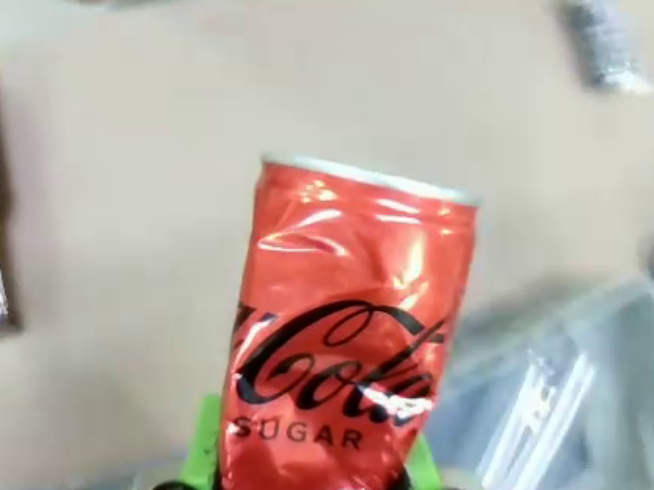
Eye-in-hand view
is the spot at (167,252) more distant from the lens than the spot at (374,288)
Yes
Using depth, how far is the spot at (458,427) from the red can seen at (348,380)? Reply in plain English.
Measured point to point, the spot at (458,427) and the red can seen at (348,380) are 356 mm apart.
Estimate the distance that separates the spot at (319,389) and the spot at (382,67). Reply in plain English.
The spot at (319,389) and the spot at (382,67) are 386 mm apart.
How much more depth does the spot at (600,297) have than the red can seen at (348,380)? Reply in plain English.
The camera's distance to the spot at (600,297) is greater than its distance to the red can seen at (348,380) by 261 mm.
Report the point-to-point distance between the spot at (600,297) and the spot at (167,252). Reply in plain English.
Between the spot at (600,297) and the spot at (167,252), the distance is 310 mm.
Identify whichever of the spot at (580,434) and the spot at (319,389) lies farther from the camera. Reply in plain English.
Between the spot at (319,389) and the spot at (580,434), the one that lies farther from the camera is the spot at (580,434).
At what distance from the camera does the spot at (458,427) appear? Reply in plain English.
Along the camera's viewing axis, the spot at (458,427) is 431 mm out.
